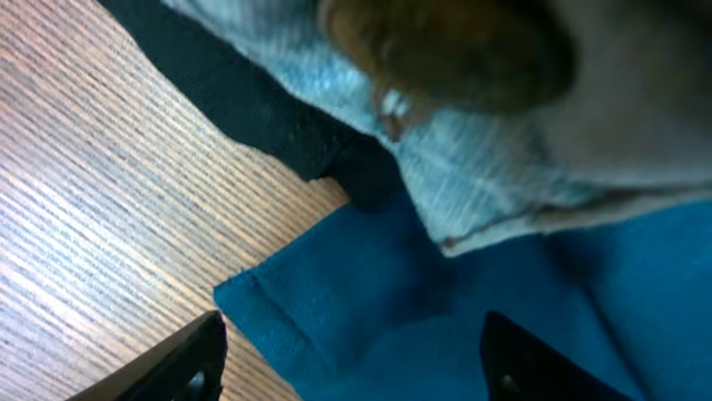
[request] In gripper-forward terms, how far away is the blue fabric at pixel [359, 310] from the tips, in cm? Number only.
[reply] 1.5
